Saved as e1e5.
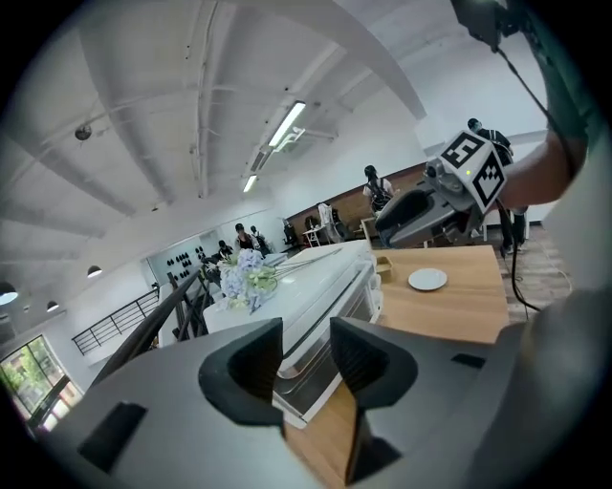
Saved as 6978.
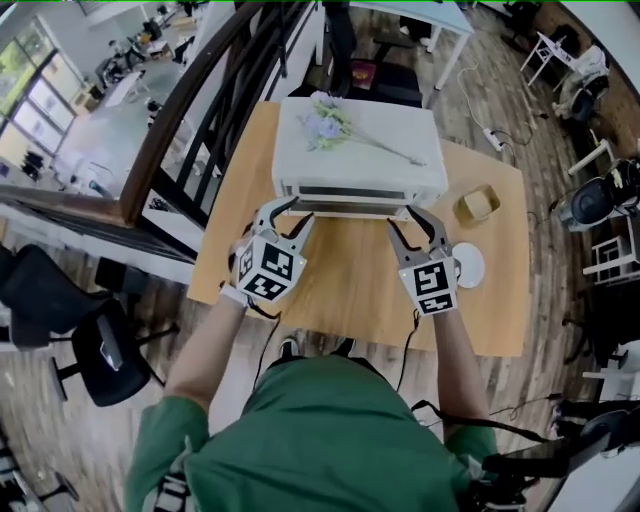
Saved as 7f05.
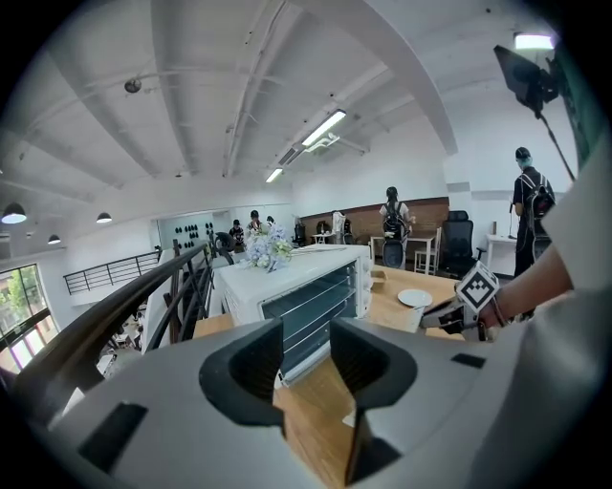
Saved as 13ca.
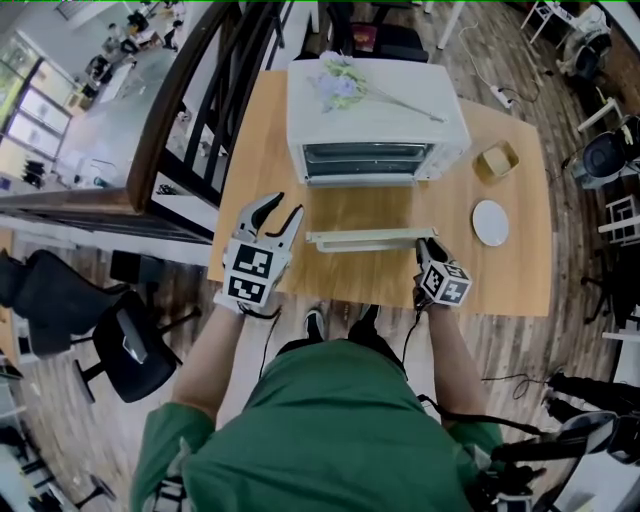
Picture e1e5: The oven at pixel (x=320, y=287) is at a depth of 0.26 m.
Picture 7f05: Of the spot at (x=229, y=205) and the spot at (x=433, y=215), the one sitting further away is the spot at (x=229, y=205).
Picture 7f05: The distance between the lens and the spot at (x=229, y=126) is 2.54 m.
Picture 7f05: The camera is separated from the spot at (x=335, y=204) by 4.74 m.
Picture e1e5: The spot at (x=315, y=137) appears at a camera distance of 2.92 m.
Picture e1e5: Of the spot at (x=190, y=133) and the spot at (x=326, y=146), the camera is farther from the spot at (x=326, y=146).
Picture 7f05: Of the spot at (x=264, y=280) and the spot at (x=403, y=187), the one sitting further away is the spot at (x=403, y=187).
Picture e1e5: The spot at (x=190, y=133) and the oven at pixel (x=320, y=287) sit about 3.80 m from each other.
